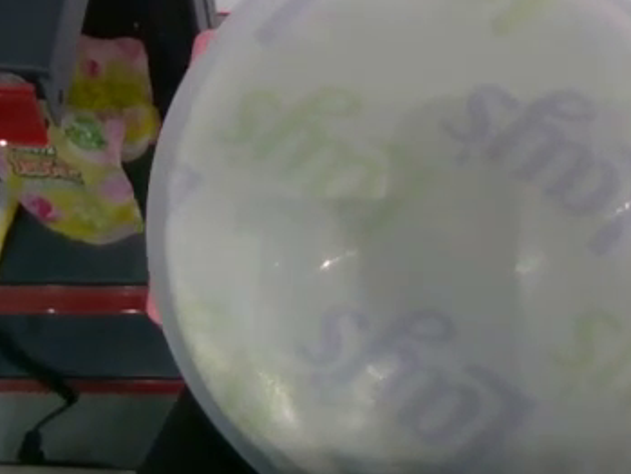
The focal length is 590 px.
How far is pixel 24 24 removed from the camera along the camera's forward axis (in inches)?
13.67

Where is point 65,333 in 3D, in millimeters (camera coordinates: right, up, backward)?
(-456, -179, -1121)

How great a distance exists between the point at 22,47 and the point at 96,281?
43.5 cm

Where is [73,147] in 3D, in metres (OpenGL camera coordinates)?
(-0.238, 0.088, -0.604)

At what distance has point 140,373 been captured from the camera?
1112 mm

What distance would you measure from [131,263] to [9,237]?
0.149 meters

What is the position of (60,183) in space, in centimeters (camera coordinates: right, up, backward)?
(-27.0, 5.6, -65.0)

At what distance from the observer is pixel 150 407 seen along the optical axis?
1162 millimetres

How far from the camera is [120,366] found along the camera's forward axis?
43.83 inches

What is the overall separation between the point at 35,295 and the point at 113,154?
250 mm

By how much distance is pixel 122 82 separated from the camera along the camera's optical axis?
660 millimetres

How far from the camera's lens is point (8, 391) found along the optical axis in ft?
3.712

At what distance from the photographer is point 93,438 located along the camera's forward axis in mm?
1146

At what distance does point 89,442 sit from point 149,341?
0.744 feet

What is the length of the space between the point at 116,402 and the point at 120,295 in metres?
0.509

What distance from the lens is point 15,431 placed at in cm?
111.6

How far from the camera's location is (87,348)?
111.8 centimetres
